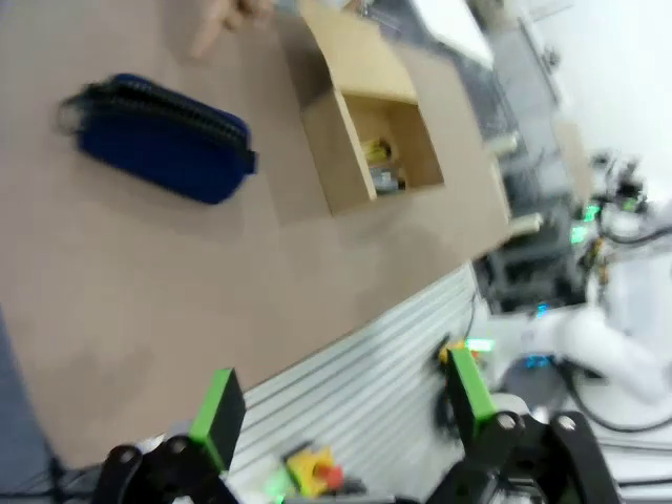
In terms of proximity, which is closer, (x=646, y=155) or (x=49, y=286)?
(x=49, y=286)

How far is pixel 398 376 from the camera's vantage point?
2.760 ft

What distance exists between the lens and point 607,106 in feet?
9.713

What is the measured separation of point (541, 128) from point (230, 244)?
388.5 centimetres

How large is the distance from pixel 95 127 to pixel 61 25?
0.194m

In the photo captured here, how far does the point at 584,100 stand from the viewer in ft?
10.185

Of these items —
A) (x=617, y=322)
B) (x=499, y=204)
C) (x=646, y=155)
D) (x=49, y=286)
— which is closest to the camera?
(x=49, y=286)

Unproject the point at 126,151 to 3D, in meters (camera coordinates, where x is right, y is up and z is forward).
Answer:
(-0.231, 0.116, 0.364)

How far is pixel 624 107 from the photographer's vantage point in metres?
2.839

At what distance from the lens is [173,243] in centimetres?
42.4

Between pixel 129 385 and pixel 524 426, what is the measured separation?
0.396 metres

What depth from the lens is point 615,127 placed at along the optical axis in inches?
117.02

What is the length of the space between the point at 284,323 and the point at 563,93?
3.405 m

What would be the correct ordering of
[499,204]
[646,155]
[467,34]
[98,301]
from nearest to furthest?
[98,301], [499,204], [467,34], [646,155]

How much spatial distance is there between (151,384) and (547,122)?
4041mm

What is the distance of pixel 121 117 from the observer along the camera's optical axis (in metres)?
0.332

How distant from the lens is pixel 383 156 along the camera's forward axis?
0.724 m

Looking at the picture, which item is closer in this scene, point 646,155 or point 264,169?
point 264,169

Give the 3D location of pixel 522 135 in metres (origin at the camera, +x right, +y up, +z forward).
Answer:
(1.958, 1.280, 3.553)

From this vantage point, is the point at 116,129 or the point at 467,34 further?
the point at 467,34

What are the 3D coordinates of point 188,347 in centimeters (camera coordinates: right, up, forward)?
(-17.3, -10.5, 41.5)

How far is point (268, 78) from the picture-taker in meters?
0.563

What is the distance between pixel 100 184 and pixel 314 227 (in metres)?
0.314
